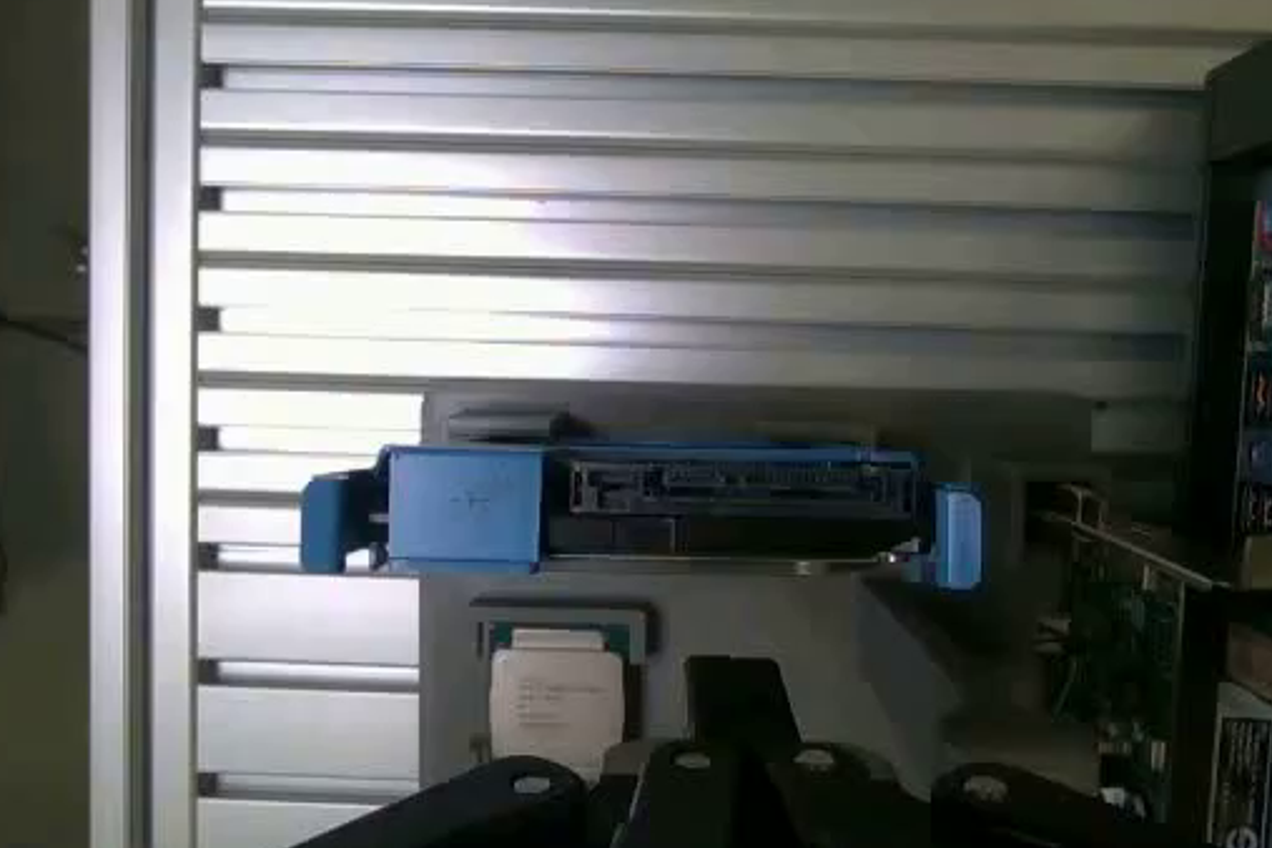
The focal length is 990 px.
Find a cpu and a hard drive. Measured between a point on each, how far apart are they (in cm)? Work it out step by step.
Cpu: at (558, 691), depth: about 31.1 cm
Hard drive: at (638, 510), depth: about 17.2 cm
Difference in the image plane: about 7.5 cm
Depth difference = 31.1 - 17.2 = 13.9 cm
Distance = sqrt(difference in the image plane^2 + depth difference^2) = sqrt(7.5^2 + 13.9^2) = 15.8 cm
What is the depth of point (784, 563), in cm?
17.5
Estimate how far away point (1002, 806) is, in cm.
10.1
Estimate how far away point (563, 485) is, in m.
0.17
